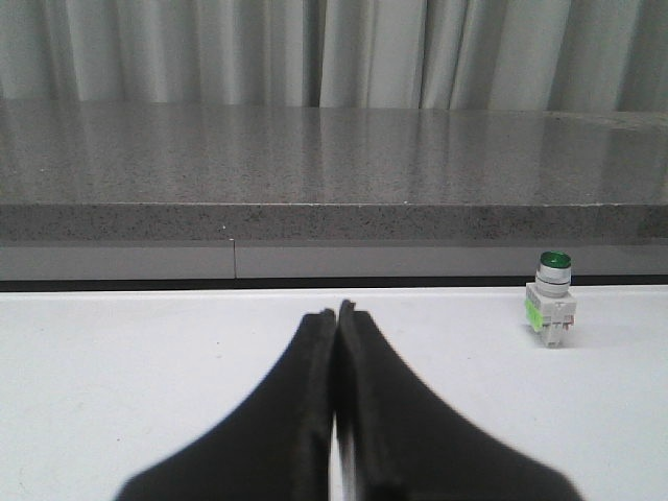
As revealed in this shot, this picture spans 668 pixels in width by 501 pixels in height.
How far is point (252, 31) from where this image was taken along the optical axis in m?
1.07

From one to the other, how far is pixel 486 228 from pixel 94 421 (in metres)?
0.39

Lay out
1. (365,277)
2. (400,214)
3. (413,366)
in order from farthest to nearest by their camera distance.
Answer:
(365,277) > (400,214) > (413,366)

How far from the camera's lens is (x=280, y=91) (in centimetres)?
111.7

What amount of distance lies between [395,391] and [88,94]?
1.16 m

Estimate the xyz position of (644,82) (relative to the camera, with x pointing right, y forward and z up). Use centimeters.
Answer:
(70.4, 117.4, 32.8)

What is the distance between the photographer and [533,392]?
0.40m

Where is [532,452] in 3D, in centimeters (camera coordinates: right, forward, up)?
(13.1, 34.2, -14.9)

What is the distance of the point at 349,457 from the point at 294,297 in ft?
1.44

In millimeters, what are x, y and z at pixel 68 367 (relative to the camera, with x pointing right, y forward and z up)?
(-211, 410, -112)

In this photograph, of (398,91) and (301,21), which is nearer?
(301,21)

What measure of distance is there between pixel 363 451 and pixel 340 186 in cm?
49.8

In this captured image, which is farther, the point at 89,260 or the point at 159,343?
the point at 89,260

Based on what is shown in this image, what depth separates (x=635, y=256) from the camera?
1.826 ft

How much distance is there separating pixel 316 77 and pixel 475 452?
1103 mm

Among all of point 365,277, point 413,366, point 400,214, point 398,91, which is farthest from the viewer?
point 398,91

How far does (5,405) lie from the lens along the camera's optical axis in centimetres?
36.9

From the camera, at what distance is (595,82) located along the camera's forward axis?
3.892 ft

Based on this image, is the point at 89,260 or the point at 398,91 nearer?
the point at 89,260

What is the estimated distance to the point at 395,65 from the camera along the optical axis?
3.556 ft

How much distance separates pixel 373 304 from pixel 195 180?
0.24 metres

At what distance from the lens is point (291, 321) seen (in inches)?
18.93

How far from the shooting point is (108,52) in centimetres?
106.8
